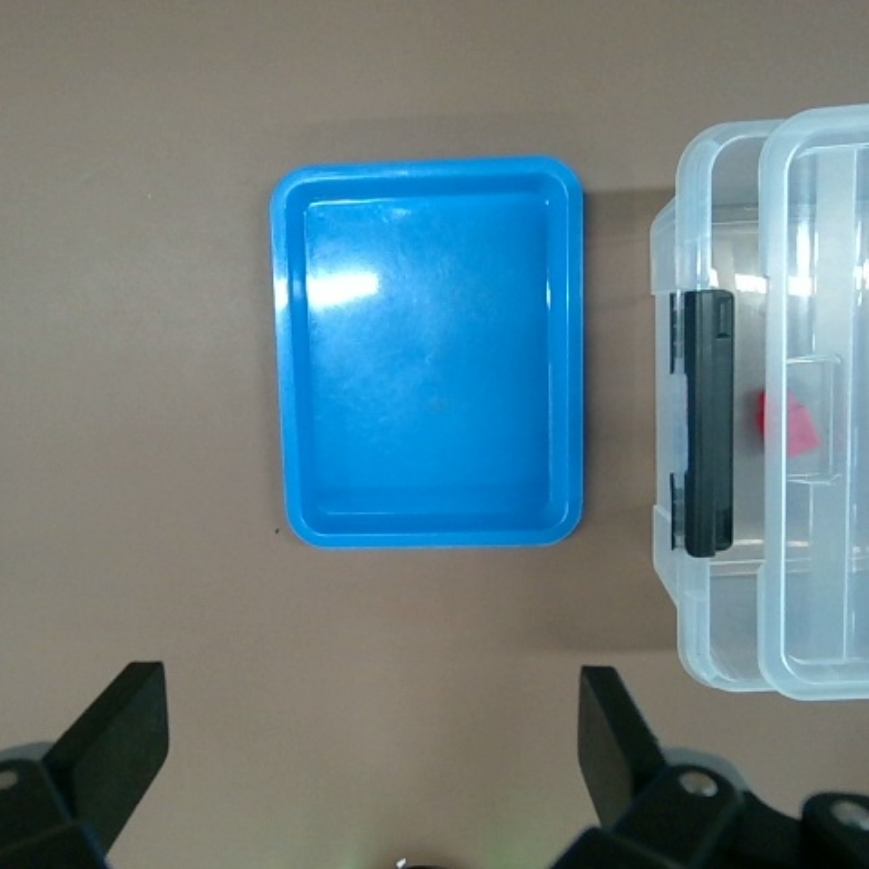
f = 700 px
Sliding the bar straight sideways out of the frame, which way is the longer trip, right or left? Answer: Left.
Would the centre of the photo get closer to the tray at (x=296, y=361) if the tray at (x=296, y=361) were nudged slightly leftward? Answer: No.
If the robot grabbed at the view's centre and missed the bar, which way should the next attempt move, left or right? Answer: Right.
